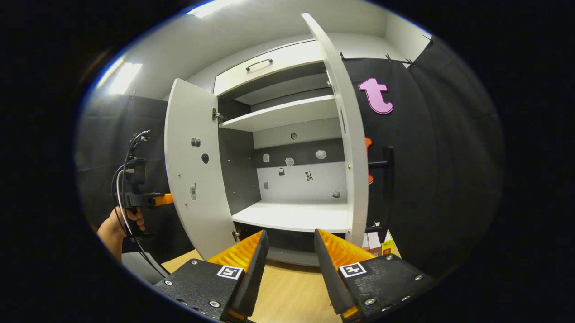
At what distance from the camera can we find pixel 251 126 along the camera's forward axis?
607mm

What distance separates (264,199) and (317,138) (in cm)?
46.6

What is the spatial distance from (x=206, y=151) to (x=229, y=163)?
14.0 cm

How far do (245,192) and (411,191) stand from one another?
88.7 centimetres

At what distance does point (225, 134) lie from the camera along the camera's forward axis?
0.57 m

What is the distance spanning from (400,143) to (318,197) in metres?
0.54

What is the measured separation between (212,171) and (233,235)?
1.024ft

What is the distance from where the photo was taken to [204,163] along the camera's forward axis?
446 mm

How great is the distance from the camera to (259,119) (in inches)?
20.26

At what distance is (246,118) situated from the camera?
48.7 centimetres

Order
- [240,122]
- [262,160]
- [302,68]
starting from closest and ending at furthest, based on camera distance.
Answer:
1. [302,68]
2. [240,122]
3. [262,160]

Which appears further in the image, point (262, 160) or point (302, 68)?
point (262, 160)

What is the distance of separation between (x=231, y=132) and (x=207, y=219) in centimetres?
42.0

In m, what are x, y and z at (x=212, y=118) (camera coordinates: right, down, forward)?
(-0.290, -0.190, 0.486)

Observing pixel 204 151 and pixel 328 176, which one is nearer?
pixel 204 151

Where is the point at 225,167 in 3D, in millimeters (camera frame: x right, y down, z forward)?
(-256, 28, 561)

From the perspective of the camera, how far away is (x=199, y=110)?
424 mm

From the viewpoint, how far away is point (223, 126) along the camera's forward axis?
54.7cm

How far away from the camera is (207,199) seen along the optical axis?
1.402 feet

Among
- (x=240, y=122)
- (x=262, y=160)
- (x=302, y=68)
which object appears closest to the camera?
(x=302, y=68)

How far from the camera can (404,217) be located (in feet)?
1.87

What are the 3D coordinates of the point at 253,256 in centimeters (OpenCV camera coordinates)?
(-2.8, 8.7, 9.1)

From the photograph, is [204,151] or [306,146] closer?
[204,151]
